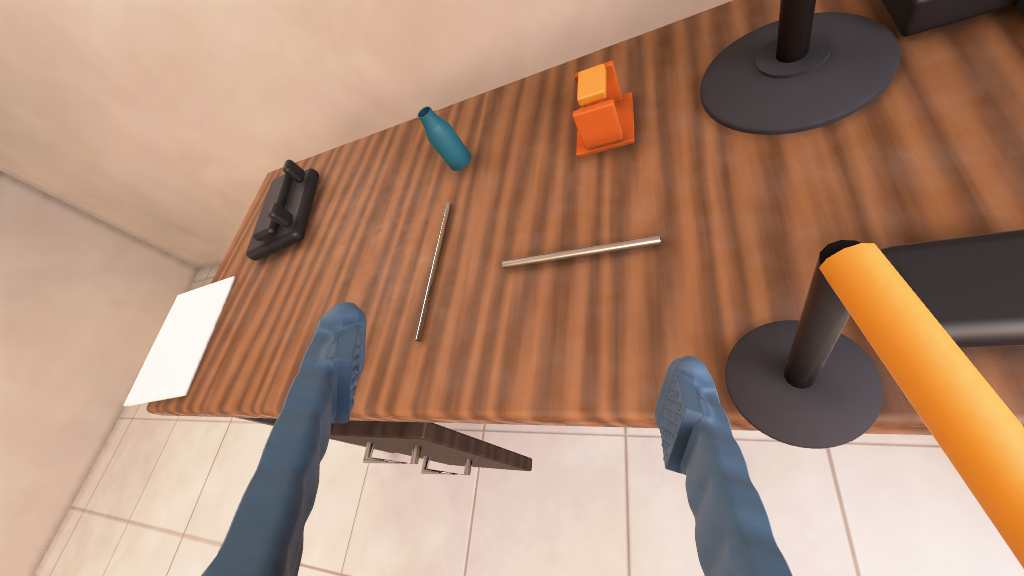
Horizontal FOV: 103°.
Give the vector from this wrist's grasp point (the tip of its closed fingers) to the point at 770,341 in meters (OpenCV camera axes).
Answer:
(0.250, 0.020, 0.221)

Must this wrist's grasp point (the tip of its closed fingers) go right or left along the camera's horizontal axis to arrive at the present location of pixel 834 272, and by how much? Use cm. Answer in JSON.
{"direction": "right", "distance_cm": 16.1}

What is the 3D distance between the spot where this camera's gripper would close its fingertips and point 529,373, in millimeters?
341

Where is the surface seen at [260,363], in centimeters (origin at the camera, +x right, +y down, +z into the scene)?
(-46.7, 14.0, 75.5)

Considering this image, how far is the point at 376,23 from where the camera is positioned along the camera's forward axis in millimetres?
1195

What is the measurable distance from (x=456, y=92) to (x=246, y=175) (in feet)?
3.786

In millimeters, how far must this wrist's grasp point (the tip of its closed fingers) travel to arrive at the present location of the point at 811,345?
236

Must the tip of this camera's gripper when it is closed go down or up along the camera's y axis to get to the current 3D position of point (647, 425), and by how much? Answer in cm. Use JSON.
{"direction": "down", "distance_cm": 11.6}

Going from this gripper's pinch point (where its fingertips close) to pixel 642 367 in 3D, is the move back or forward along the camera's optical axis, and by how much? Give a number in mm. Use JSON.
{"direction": "forward", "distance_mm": 276}

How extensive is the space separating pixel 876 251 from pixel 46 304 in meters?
3.243

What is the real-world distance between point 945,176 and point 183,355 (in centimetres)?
125.8

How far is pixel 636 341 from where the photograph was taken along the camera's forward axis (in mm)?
466

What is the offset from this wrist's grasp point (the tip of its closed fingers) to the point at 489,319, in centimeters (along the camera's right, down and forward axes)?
(-3.3, 1.3, 39.9)

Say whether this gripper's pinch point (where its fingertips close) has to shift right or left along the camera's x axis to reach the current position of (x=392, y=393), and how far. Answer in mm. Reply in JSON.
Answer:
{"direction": "left", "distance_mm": 174}

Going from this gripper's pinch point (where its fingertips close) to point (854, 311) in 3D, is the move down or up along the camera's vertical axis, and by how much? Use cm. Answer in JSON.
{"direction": "up", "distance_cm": 2.0}

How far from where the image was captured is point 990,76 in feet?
1.429

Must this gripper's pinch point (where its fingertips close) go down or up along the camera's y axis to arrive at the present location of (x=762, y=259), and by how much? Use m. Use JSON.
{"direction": "up", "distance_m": 0.063}

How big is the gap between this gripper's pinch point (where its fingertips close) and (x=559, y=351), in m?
0.337

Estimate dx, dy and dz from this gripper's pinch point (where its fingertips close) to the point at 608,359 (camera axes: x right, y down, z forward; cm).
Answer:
(11.0, 5.1, 29.7)

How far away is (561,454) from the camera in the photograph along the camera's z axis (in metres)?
1.170
